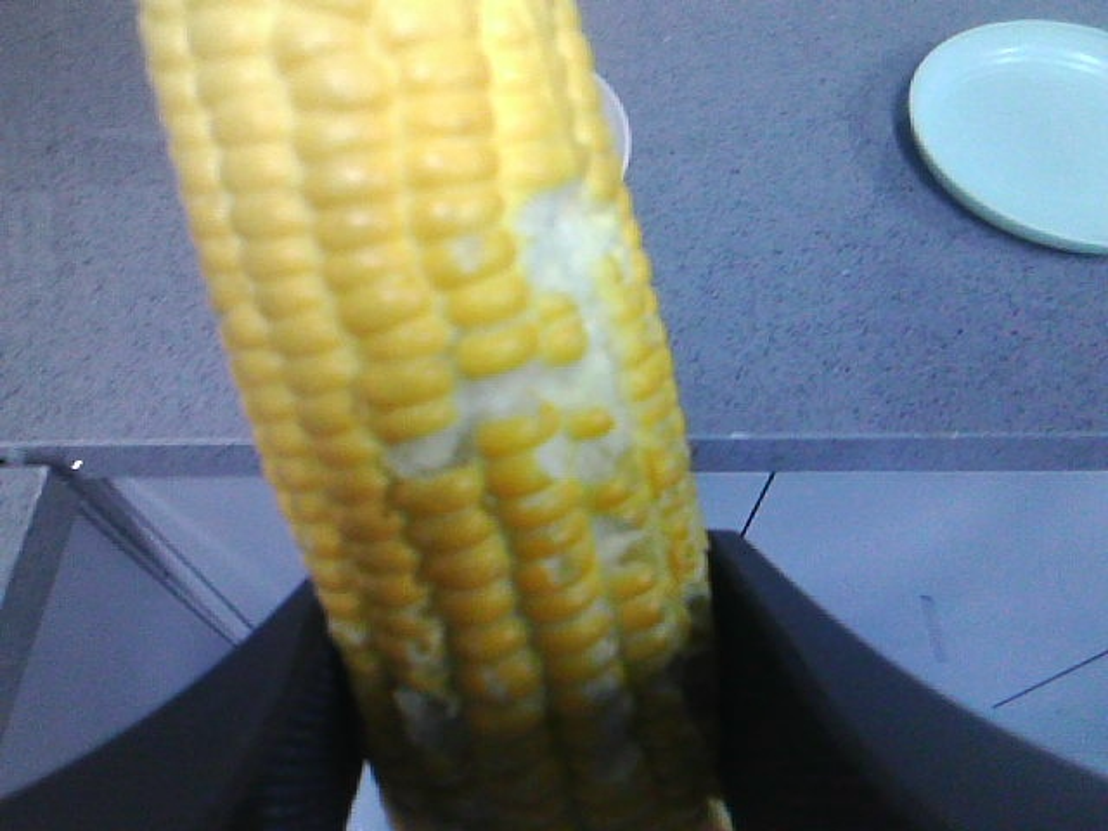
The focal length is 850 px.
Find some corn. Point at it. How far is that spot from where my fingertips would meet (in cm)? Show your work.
Where the fingertips would meet: at (531, 596), depth ≈ 12.0 cm
Corn: at (425, 264), depth ≈ 7.5 cm
Ahead = object depth - fingertip depth = 7.5 - 12.0 = -4.5 cm
Right of the fingertips ≈ -0.9 cm
Down from the fingertips ≈ -4.1 cm
Distance = √(ahead² + right² + down²) = √((-4.5)² + (-0.9)² + (-4.1)²) = 6.2 cm
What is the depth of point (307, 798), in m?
0.061
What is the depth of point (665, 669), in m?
0.083
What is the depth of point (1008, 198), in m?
0.513
